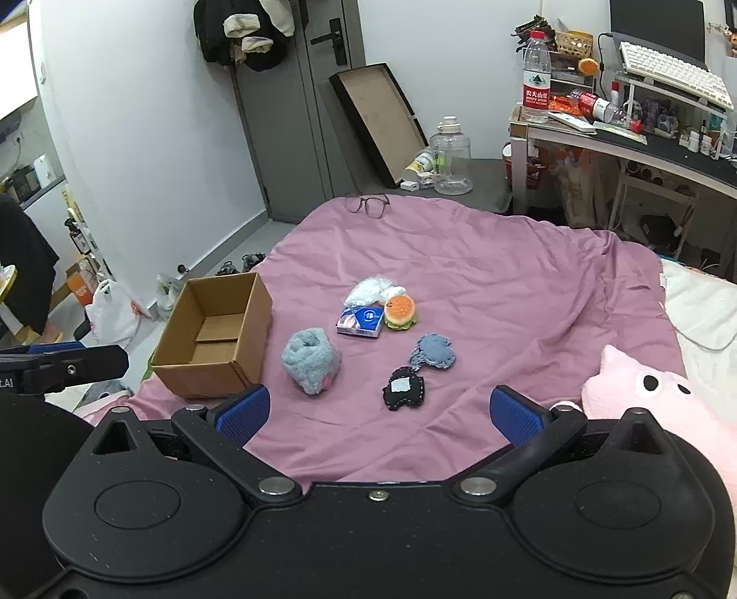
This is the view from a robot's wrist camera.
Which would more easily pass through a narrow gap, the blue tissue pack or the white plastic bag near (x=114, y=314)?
the blue tissue pack
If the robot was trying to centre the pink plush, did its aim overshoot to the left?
yes
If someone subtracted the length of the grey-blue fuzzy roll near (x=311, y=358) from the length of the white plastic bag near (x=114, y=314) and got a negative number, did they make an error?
yes
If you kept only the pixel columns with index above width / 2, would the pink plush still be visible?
yes
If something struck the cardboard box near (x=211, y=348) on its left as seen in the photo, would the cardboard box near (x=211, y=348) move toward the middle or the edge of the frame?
the middle
